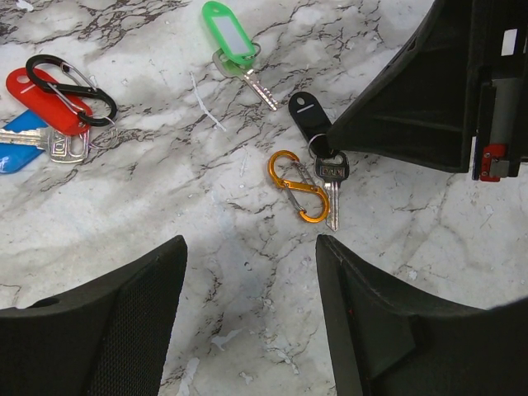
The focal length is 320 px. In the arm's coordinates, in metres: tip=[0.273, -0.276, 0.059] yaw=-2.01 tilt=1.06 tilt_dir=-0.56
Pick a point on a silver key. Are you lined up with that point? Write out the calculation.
Silver key: pixel (228, 68)
Spot straight below the gripper: (237, 246)
Gap right in the image ~ -0.008 m
Gap up in the image ~ 0.112 m
Image right, in the arm's axes = (cos(yaw), sin(yaw)) = (cos(-2.01), sin(-2.01)) = (-0.425, -0.905)
Image up, in the arm's axes = (-sin(yaw), cos(yaw)) = (0.905, -0.425)
Move = gap right * image right + gap up * image up = -0.008 * (-0.425, -0.905) + 0.112 * (0.905, -0.425) = (0.105, -0.040) m
Target = tip + move = (0.273, -0.276) + (0.105, -0.040) = (0.378, -0.316) m
Length of the move = sqrt(0.105**2 + (-0.040)**2) = 0.112 m
Lined up (within 0.02 m)? 0.112 >= 0.02, so no
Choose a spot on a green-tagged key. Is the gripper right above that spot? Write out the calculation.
Green-tagged key: pixel (228, 32)
Spot straight below the gripper: (237, 246)
Gap right in the image ~ -0.010 m
Gap up in the image ~ 0.134 m
Image right, in the arm's axes = (cos(yaw), sin(yaw)) = (cos(-2.01), sin(-2.01)) = (-0.425, -0.905)
Image up, in the arm's axes = (-sin(yaw), cos(yaw)) = (0.905, -0.425)
Move = gap right * image right + gap up * image up = -0.010 * (-0.425, -0.905) + 0.134 * (0.905, -0.425) = (0.126, -0.048) m
Target = tip + move = (0.273, -0.276) + (0.126, -0.048) = (0.399, -0.324) m
Length of the move = sqrt(0.126**2 + (-0.048)**2) = 0.135 m
Lined up (within 0.02 m)? 0.135 >= 0.02, so no
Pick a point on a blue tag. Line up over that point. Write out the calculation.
Blue tag: pixel (15, 156)
Spot straight below the gripper: (237, 246)
Gap right in the image ~ -0.120 m
Gap up in the image ~ 0.046 m
Image right, in the arm's axes = (cos(yaw), sin(yaw)) = (cos(-2.01), sin(-2.01)) = (-0.425, -0.905)
Image up, in the arm's axes = (-sin(yaw), cos(yaw)) = (0.905, -0.425)
Move = gap right * image right + gap up * image up = -0.120 * (-0.425, -0.905) + 0.046 * (0.905, -0.425) = (0.093, 0.089) m
Target = tip + move = (0.273, -0.276) + (0.093, 0.089) = (0.366, -0.187) m
Length of the move = sqrt(0.093**2 + 0.089**2) = 0.129 m
Lined up before the move (within 0.02 m)? 0.129 >= 0.02, so no
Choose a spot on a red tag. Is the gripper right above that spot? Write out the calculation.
Red tag: pixel (46, 105)
Spot straight below the gripper: (237, 246)
Gap right in the image ~ -0.106 m
Gap up in the image ~ 0.074 m
Image right, in the arm's axes = (cos(yaw), sin(yaw)) = (cos(-2.01), sin(-2.01)) = (-0.425, -0.905)
Image up, in the arm's axes = (-sin(yaw), cos(yaw)) = (0.905, -0.425)
Move = gap right * image right + gap up * image up = -0.106 * (-0.425, -0.905) + 0.074 * (0.905, -0.425) = (0.112, 0.064) m
Target = tip + move = (0.273, -0.276) + (0.112, 0.064) = (0.385, -0.212) m
Length of the move = sqrt(0.112**2 + 0.064**2) = 0.129 m
Lined up (within 0.02 m)? 0.129 >= 0.02, so no
